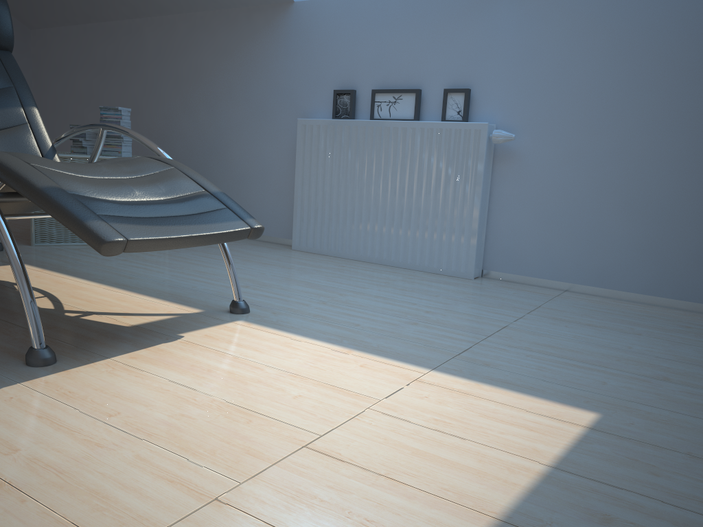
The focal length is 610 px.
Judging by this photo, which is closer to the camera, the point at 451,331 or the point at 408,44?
the point at 451,331

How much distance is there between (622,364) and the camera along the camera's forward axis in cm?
191

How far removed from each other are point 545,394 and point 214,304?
1.29 metres

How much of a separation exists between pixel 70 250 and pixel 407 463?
2.69 metres

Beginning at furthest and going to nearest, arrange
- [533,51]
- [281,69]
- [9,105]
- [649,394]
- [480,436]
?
1. [281,69]
2. [533,51]
3. [9,105]
4. [649,394]
5. [480,436]

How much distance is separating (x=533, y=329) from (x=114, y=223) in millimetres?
1503

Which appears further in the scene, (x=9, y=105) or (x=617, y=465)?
(x=9, y=105)

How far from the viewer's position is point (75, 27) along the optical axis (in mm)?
4908

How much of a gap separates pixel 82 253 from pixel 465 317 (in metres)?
2.08

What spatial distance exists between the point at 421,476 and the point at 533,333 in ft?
3.86

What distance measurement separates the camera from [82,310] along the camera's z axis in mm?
2153

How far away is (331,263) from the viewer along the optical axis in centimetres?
338

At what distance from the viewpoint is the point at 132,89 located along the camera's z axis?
4617 mm

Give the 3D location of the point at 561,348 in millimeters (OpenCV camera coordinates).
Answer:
(705, 285, 2047)

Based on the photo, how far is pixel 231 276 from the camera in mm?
2245

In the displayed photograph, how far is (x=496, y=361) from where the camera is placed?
6.11 ft

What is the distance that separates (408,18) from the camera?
3.32 metres

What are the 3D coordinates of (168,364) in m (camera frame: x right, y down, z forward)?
(-0.50, 0.28, 1.67)

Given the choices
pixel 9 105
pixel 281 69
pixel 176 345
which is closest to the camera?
pixel 176 345

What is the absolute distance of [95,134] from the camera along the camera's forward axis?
3723mm

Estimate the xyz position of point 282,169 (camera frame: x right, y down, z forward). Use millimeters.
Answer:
(-444, -607, 3914)

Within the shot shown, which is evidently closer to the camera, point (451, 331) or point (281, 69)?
point (451, 331)

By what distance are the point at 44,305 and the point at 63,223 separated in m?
0.72
